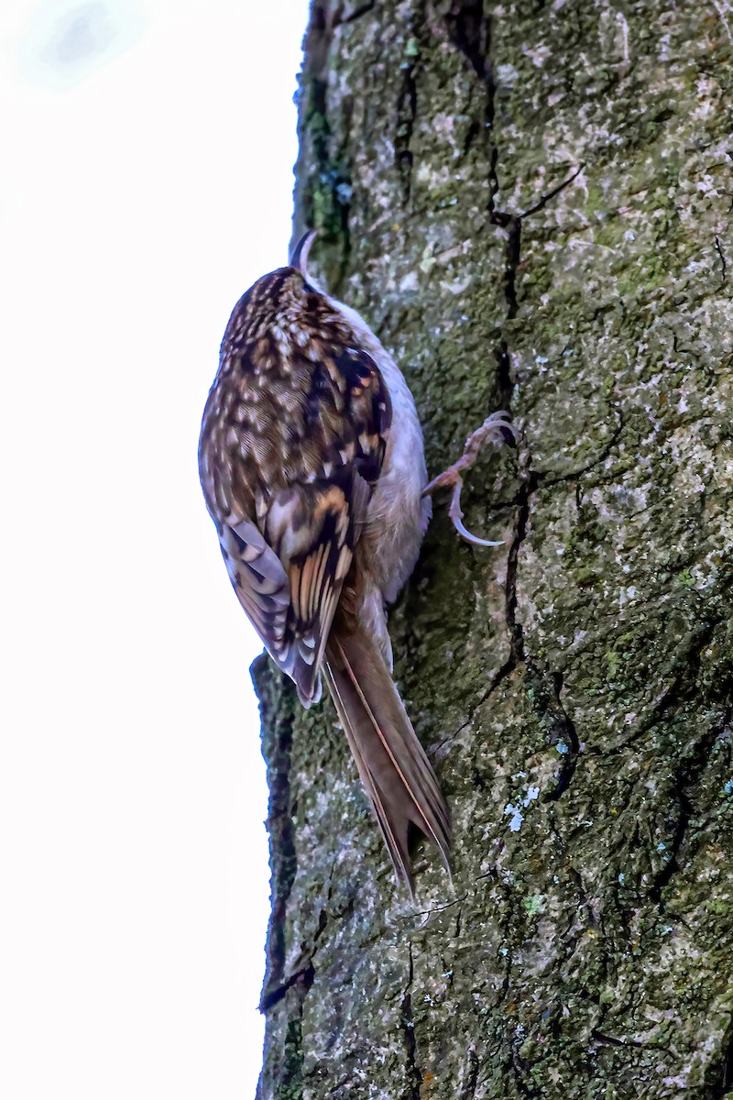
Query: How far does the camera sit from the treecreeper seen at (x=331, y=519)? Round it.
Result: around 31 centimeters
